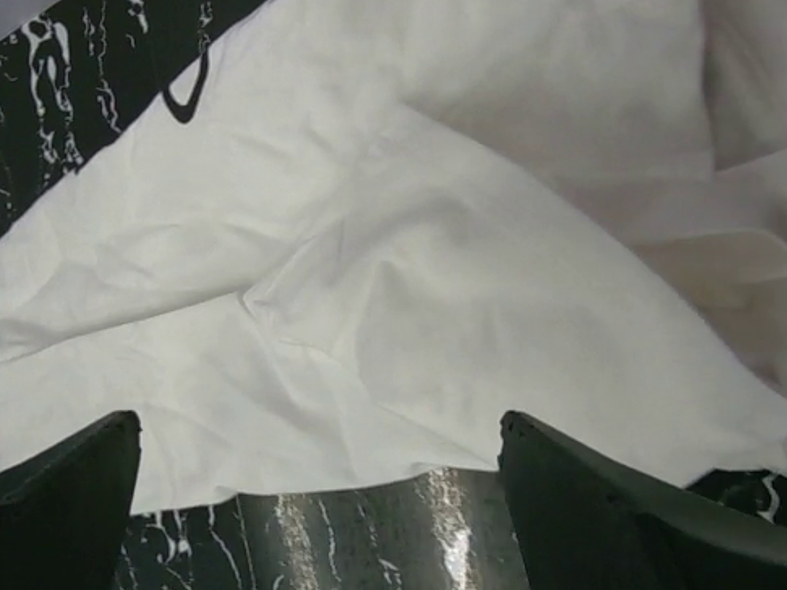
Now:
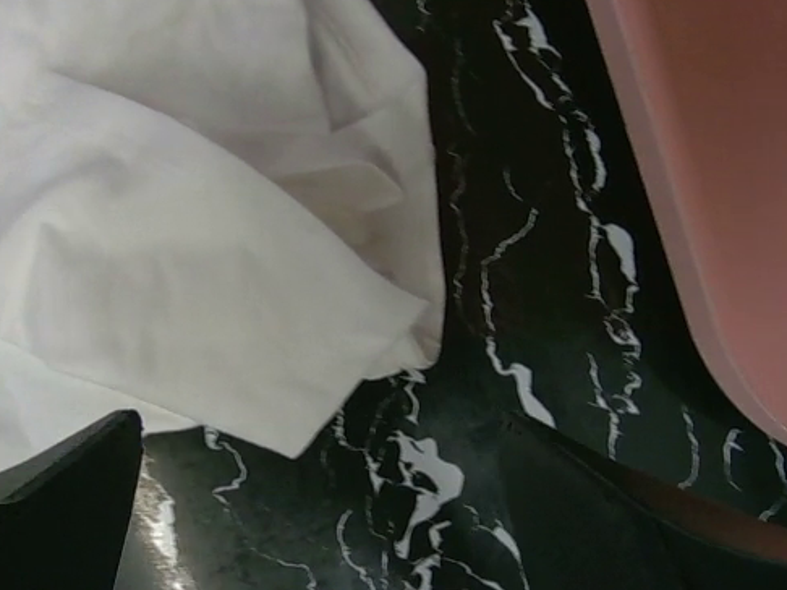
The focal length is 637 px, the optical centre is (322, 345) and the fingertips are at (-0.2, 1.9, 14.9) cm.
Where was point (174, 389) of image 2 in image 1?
[488, 443]
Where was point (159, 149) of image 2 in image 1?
[503, 199]
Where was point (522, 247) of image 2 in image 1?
out of view
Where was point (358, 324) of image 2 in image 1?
[715, 418]
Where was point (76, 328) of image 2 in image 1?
[401, 367]
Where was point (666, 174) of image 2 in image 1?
out of view
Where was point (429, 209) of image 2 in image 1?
out of view
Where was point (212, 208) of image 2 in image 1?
[555, 268]
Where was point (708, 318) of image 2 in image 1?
out of view
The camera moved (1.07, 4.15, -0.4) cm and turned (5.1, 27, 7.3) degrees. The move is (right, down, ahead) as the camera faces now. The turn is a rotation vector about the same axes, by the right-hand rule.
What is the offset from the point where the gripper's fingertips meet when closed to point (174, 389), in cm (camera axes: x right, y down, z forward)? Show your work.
In image 1: (488, 443)
Lens distortion: small
Corrected for the turn = (488, 443) rotated by (-5.1, -27, -7.3) degrees = (198, 498)
Disparity in y = 498 - 389 = 109 px
Pixels from centre = 498 - 345 = 153 px
Depth = (focal length × move down - pixels from centre × move ahead) / disparity = (637 × 4.15 - 153 × (-0.4)) / 109 = (2643.55 - (-61.2)) / 109 = 2704.75 / 109 = 24.8 cm
Right of the camera = (x - centre x) × depth / focal length = (174 - 322) × 24.8 / 637 = -5.8 cm
Down from the camera = (y - centre y) × depth / focal length = (389 - 345) × 24.8 / 637 = 1.7 cm
From the fingertips = (right, down, depth) - fingertips = (-5.8, 1.7, 24.8) - (-0.2, 1.9, 14.9) = (-5.6, -0.2, 9.9) cm
Between the fingers? no
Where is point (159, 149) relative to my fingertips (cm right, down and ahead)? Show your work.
In image 1: (503, 199)
Lens distortion: small
Corrected for the turn = (503, 199) rotated by (-5.1, -27, -7.3) degrees = (181, 258)
Disparity in y = 258 - 149 = 109 px
Pixels from centre = 258 - 345 = -87 px
Depth = (focal length × move down - pixels from centre × move ahead) / disparity = (637 × 4.15 - (-87) × (-0.4)) / 109 = (2643.55 - 34.8) / 109 = 2608.75 / 109 = 23.9 cm
Right of the camera = (x - centre x) × depth / focal length = (159 - 322) × 23.9 / 637 = -6.1 cm
Down from the camera = (y - centre y) × depth / focal length = (149 - 345) × 23.9 / 637 = -7.4 cm
From the fingertips = (right, down, depth) - fingertips = (-6.1, -7.4, 23.9) - (-0.2, 1.9, 14.9) = (-5.9, -9.3, 9.0) cm
Between the fingers? no
